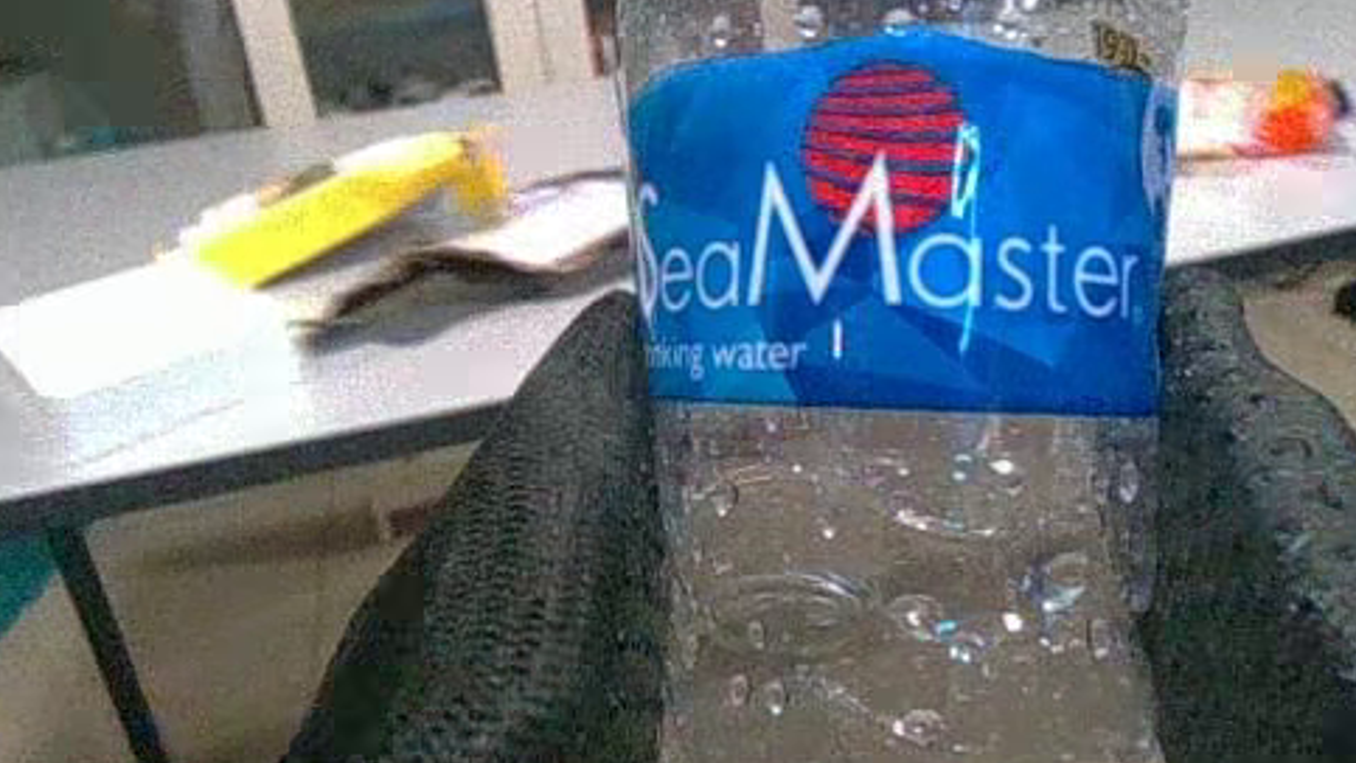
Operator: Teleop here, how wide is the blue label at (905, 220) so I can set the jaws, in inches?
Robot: 1.0 in
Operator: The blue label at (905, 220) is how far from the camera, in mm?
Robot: 77 mm
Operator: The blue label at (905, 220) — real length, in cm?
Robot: 4.0 cm
